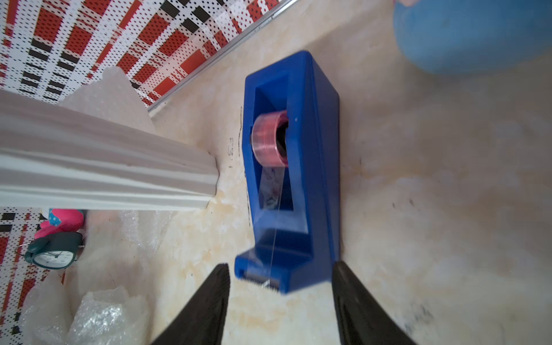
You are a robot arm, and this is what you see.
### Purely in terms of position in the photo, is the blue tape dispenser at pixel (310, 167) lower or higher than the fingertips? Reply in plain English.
The blue tape dispenser at pixel (310, 167) is higher in the photo.

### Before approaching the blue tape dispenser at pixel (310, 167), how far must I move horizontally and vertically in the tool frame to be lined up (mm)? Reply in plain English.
The in-plane displacement from the gripper axis to the blue tape dispenser at pixel (310, 167) amounts to 21 mm right and 33 mm up.

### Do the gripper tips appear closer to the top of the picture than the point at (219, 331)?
Yes.

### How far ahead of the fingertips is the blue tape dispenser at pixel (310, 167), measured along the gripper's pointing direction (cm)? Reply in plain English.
The fingertips would draw level with the blue tape dispenser at pixel (310, 167) after a forward move of 5.0 cm.

